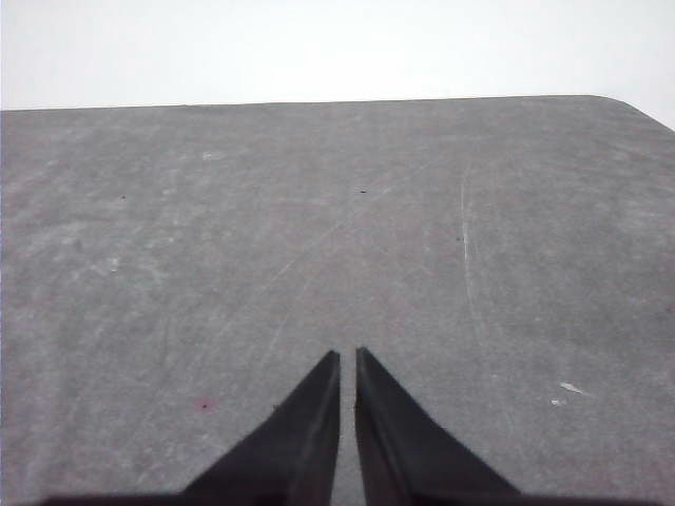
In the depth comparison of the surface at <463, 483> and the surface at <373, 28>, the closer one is the surface at <463, 483>.
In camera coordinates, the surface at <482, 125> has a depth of 596 millimetres.
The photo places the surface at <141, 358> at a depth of 279 millimetres.
